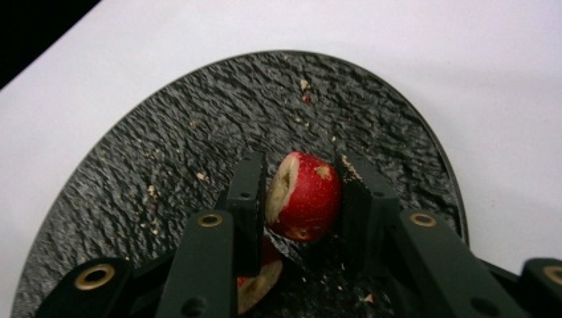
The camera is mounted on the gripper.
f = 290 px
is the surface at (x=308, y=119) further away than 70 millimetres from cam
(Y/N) Y
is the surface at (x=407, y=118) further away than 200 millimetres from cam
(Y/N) N
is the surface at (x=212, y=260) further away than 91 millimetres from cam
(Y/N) N
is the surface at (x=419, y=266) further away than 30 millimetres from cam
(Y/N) Y
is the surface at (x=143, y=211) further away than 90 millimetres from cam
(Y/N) Y
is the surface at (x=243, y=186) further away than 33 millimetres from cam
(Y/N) Y
